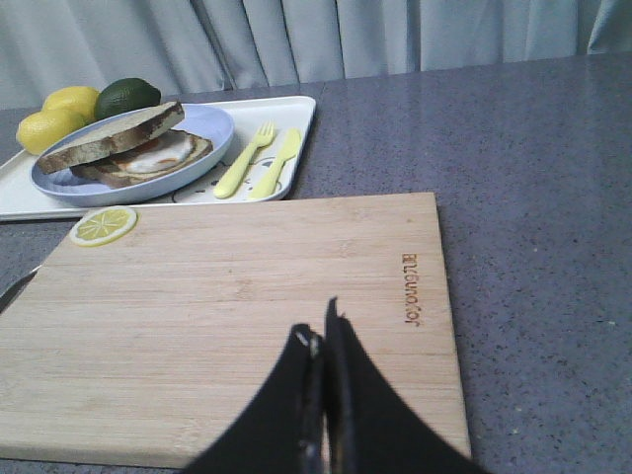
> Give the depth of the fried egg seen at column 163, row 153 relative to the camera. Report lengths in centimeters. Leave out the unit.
50.9
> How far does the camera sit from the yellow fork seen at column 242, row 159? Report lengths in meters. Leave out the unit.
0.541
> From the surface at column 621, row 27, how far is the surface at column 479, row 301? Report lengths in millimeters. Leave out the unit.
551
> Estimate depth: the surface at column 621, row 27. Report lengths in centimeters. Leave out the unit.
66.2
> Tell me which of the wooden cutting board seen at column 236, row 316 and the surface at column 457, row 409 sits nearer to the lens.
surface at column 457, row 409
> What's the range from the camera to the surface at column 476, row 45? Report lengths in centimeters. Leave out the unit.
69.4
